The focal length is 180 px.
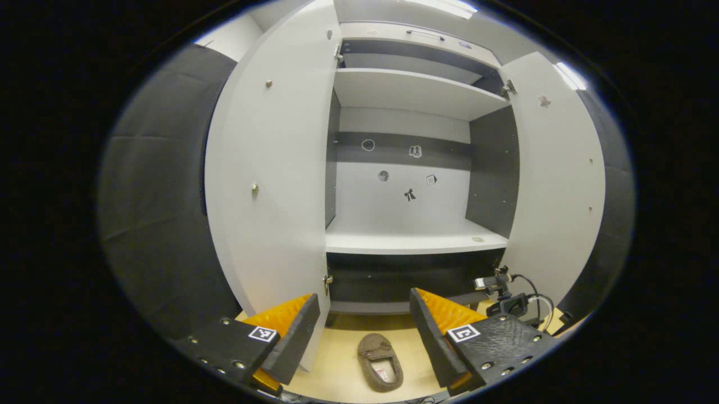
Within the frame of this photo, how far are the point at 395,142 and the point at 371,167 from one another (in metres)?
0.121

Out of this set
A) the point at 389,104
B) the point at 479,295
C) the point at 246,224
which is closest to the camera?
the point at 246,224

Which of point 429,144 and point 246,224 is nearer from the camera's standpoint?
point 246,224

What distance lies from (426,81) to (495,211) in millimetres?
449

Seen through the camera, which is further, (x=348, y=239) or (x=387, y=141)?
(x=387, y=141)

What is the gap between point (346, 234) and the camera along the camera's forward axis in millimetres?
416

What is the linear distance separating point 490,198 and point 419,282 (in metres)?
0.365

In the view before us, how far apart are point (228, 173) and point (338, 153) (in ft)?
1.543

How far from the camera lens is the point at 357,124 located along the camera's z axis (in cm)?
51.6

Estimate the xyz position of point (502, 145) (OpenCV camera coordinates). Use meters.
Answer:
(0.413, -0.193, 0.372)

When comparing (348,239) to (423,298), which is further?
(348,239)

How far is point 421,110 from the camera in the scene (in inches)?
19.94

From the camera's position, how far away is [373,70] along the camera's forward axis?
0.304 meters

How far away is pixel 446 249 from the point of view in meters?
0.341

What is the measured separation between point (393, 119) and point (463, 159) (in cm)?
29.5

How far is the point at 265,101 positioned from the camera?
104 millimetres

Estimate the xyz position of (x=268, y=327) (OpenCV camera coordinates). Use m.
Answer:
(-0.059, 0.090, 0.076)

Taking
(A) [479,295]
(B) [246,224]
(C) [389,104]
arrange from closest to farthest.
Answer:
1. (B) [246,224]
2. (A) [479,295]
3. (C) [389,104]

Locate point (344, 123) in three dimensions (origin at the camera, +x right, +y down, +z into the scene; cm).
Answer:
(-5.1, -28.8, 51.3)

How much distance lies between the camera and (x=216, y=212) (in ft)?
0.267

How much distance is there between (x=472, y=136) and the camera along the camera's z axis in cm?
52.0

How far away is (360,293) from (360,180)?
38.2 cm

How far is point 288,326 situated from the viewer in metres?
0.084
